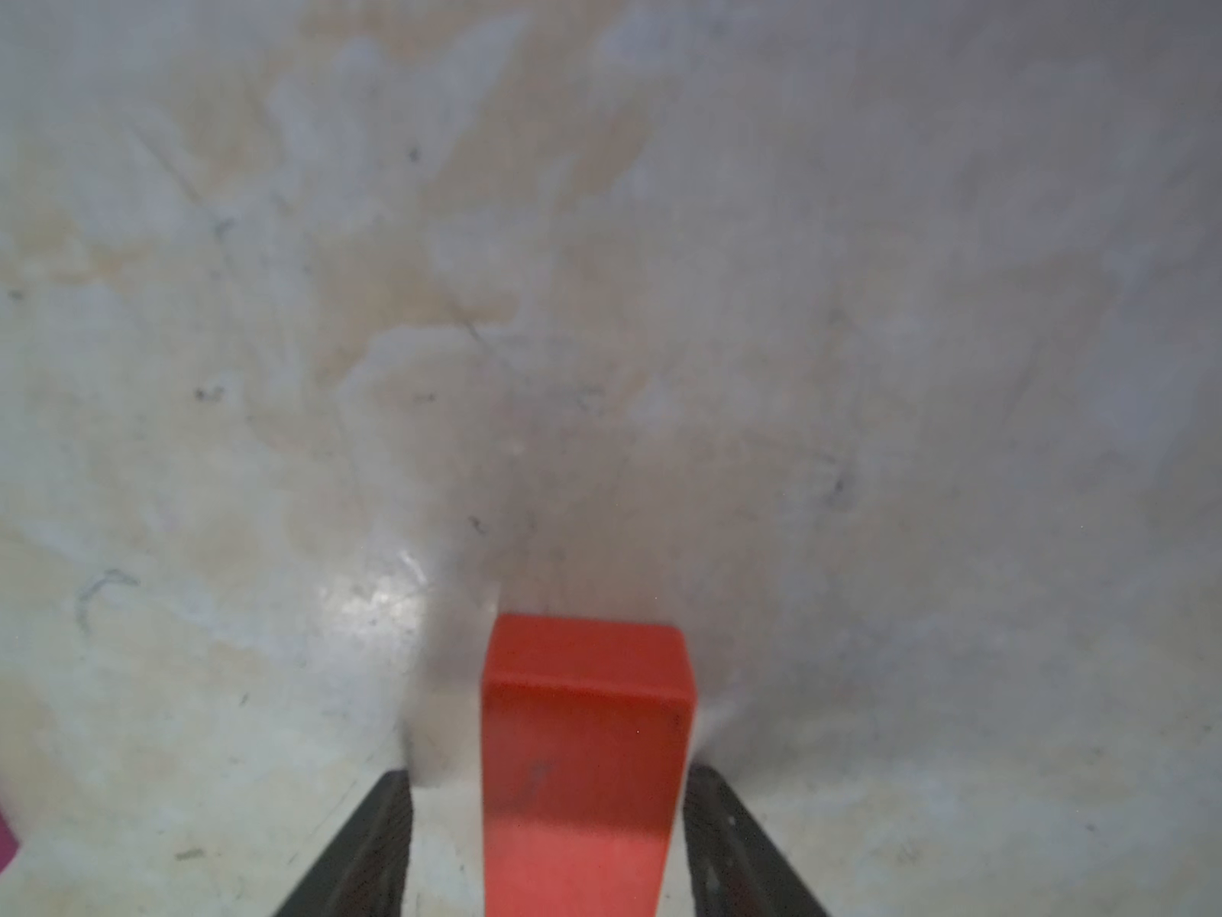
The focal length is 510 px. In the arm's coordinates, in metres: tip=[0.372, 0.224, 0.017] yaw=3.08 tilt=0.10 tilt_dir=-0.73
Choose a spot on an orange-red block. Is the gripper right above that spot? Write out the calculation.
Orange-red block: pixel (587, 755)
Spot straight below the gripper: (557, 773)
Gap right in the image ≈ 0.006 m
Gap up in the image ≈ 0.024 m
Image right, in the arm's axes = (cos(yaw), sin(yaw)) = (cos(3.08), sin(3.08)) = (-0.998, 0.062)
Image up, in the arm's axes = (-sin(yaw), cos(yaw)) = (-0.062, -0.998)
Move = gap right × image right + gap up × image up = 0.006 × (-0.998, 0.062) + 0.024 × (-0.062, -0.998) = (-0.007, -0.024) m
New position = tip + move = (0.372, 0.224) + (-0.007, -0.024) = (0.365, 0.200) m
Distance to move = √((-0.007)² + (-0.024)²) = 0.025 m
Lined up (within 0.02 m)? 0.025 ≥ 0.02, so no
